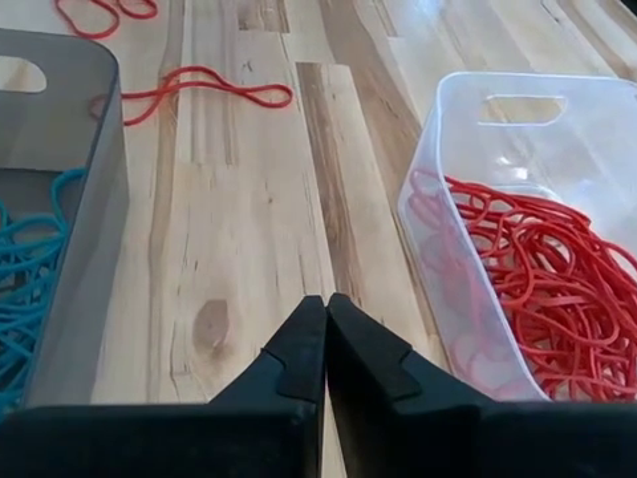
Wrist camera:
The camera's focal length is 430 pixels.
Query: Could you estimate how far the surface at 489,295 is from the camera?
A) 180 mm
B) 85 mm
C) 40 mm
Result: A
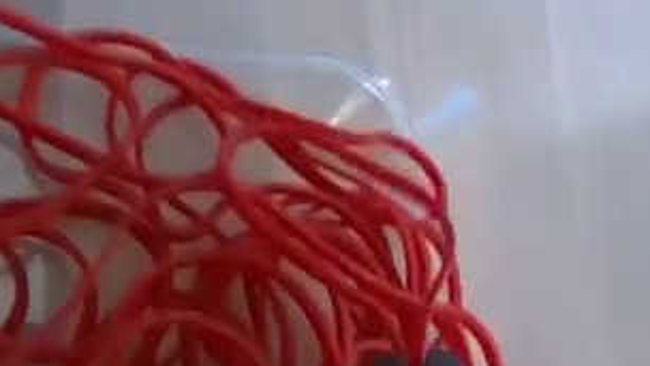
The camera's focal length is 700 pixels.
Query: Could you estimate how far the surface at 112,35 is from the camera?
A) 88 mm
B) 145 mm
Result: B
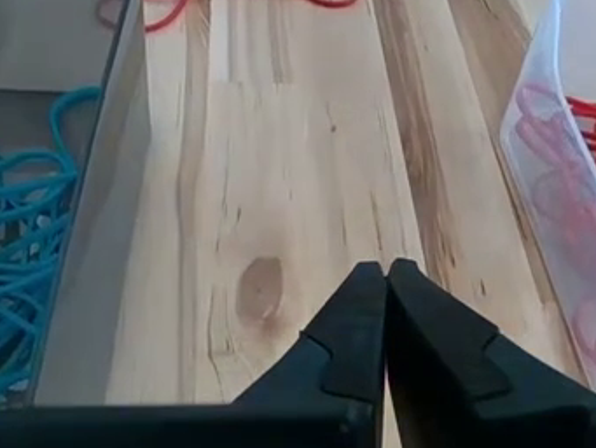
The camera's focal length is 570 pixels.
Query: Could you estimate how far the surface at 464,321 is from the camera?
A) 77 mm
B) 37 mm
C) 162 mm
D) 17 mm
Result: A
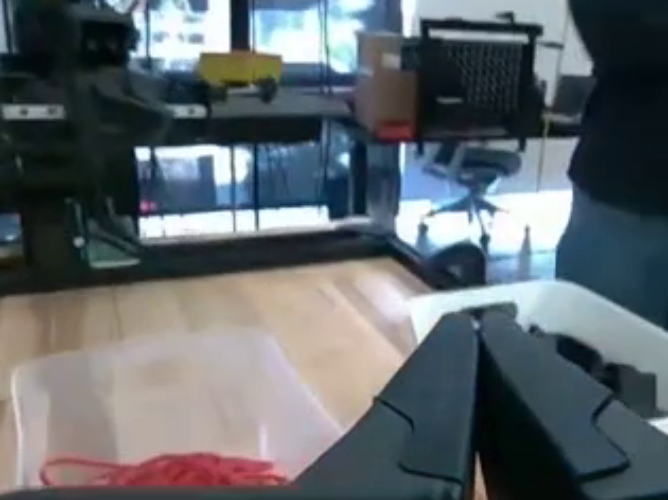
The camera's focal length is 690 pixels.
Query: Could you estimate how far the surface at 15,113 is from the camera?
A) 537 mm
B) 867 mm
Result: A
